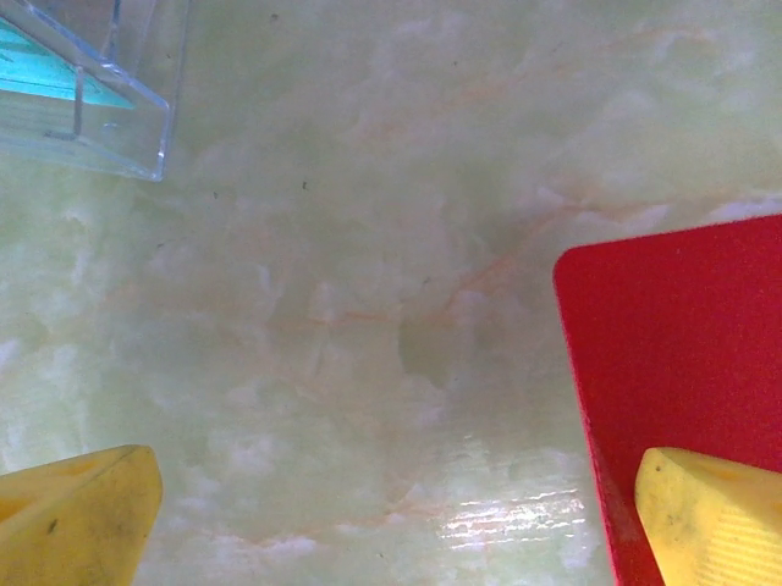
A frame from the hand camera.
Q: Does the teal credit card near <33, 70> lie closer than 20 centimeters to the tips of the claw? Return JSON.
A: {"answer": true}
